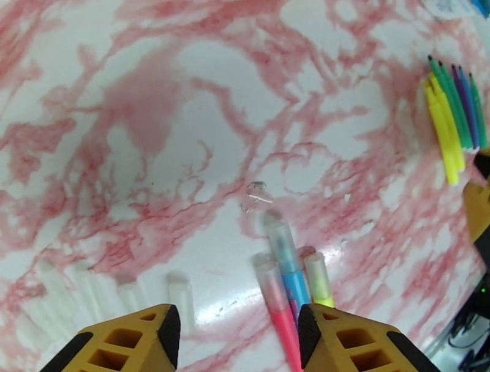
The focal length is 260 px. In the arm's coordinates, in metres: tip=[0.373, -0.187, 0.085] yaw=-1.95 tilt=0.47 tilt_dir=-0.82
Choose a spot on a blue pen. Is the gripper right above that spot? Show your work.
Blue pen: pixel (281, 241)
Spot straight below the gripper: (216, 256)
Offset right in the image ≈ 0.041 m
Offset up in the image ≈ 0.010 m
Image right, in the arm's axes = (cos(yaw), sin(yaw)) = (cos(-1.95), sin(-1.95)) = (-0.370, -0.929)
Image up, in the arm's axes = (-sin(yaw), cos(yaw)) = (0.929, -0.370)
Move = offset right × image right + offset up × image up = 0.041 × (-0.370, -0.929) + 0.010 × (0.929, -0.370) = (-0.006, -0.042) m
Goal = tip + move = (0.373, -0.187) + (-0.006, -0.042) = (0.367, -0.229) m
Length of the move = √((-0.006)² + (-0.042)²) = 0.042 m
Lined up (within 0.02 m)? 0.042 ≥ 0.02, so no
